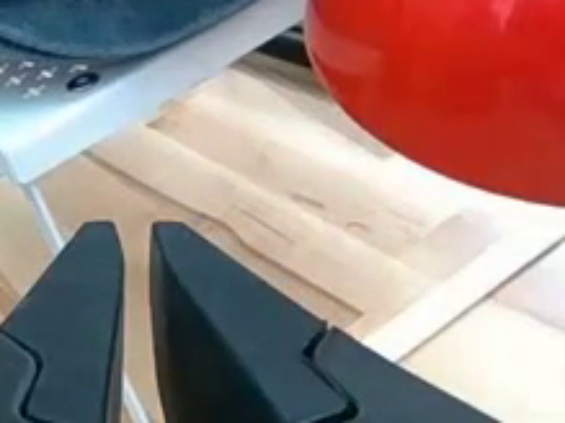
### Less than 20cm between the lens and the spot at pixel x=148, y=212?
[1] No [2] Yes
[1] No

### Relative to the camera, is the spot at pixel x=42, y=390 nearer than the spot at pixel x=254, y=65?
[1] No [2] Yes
[2] Yes

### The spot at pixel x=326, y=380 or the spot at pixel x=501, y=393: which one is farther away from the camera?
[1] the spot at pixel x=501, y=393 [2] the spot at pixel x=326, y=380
[1] the spot at pixel x=501, y=393

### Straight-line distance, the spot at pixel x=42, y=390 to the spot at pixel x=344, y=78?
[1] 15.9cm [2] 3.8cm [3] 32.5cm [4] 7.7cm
[1] 15.9cm

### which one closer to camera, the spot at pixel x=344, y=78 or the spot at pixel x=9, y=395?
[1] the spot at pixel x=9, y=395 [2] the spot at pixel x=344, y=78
[1] the spot at pixel x=9, y=395

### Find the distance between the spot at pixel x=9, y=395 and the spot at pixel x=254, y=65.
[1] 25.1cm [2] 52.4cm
[2] 52.4cm

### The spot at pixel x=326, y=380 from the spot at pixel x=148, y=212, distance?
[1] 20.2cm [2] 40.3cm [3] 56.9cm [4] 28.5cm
[2] 40.3cm

